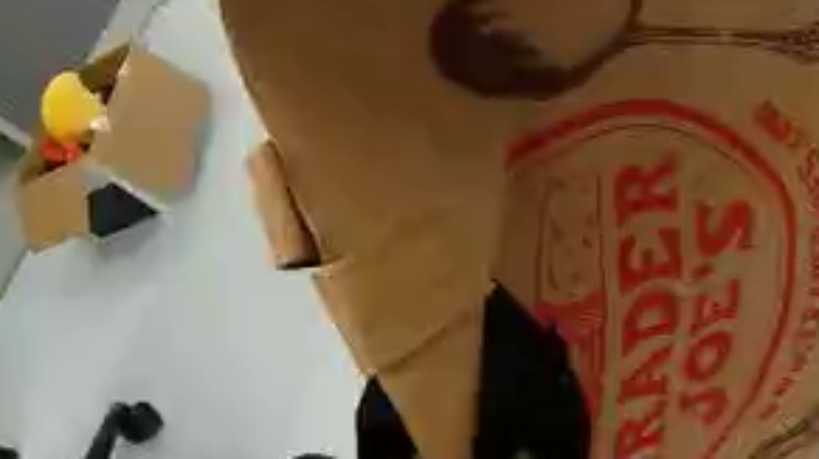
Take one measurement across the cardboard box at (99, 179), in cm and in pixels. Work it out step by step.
True size ≈ 58.3 cm
Endpoints: (58, 242), (174, 69)
Apparent size = √((174 − 58)² + (242 − 69)²) = 208 px
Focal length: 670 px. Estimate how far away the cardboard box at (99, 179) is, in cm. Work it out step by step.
Distance from the camera = focal length × true size ÷ apparent size = 670 × 58.3 ÷ 208 = 187.8 cm
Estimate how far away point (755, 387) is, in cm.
25.3
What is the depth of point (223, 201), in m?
1.80
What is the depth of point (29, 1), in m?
2.20
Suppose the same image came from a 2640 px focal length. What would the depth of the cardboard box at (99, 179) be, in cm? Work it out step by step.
Distance from the camera = focal length × true size ÷ apparent size = 2640 × 58.3 ÷ 208 = 740.0 cm
